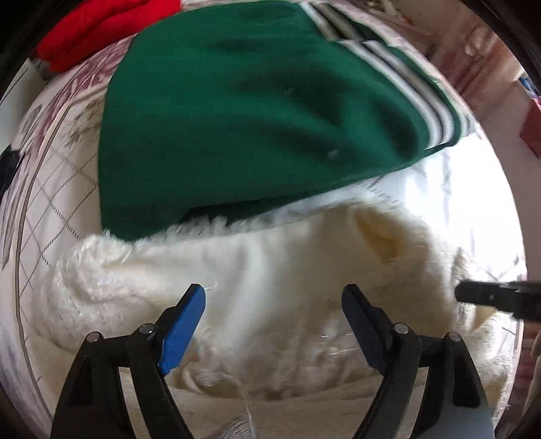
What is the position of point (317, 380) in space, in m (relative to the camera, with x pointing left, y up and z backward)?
(-0.038, -0.130, -0.140)

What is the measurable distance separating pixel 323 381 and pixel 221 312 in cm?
10.8

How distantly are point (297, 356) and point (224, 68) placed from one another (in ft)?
0.902

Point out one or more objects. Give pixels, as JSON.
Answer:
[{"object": "red garment", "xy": [98, 26]}, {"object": "fluffy cream garment", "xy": [270, 263]}]

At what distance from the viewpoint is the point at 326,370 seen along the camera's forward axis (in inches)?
5.63

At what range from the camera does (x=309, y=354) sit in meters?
0.149

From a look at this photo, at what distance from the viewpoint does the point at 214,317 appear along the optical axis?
0.507 ft

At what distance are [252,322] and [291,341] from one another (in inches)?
1.46

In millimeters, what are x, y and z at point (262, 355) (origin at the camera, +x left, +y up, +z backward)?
(9, -106, -150)

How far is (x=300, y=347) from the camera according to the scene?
152 millimetres

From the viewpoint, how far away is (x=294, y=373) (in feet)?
0.470

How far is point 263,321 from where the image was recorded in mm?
159

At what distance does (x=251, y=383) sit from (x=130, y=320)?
0.389ft

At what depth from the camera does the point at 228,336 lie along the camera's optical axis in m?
0.151

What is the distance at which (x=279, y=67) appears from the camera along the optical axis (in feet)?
0.514
